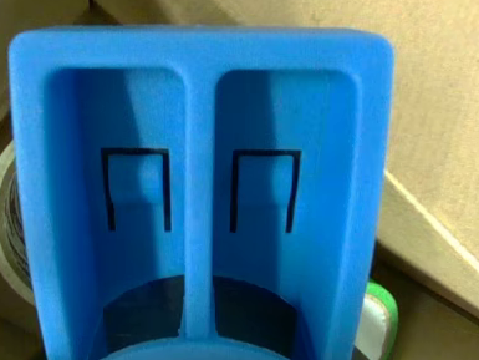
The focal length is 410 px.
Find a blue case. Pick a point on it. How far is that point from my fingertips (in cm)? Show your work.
Where the fingertips would meet: pixel (198, 345), depth: about 9.5 cm
Blue case: pixel (200, 133), depth: about 5.5 cm
Ahead = object depth - fingertip depth = 5.5 - 9.5 = -4.0 cm
Right of the fingertips: about 0.0 cm
Down from the fingertips: about -4.3 cm
Total distance = sqrt(ahead^2 + right^2 + down^2) = sqrt((-4.0)^2 + 0.0^2 + (-4.3)^2) = 5.9 cm
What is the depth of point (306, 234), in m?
0.073
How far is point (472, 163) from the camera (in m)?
0.108
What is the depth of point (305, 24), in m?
0.088
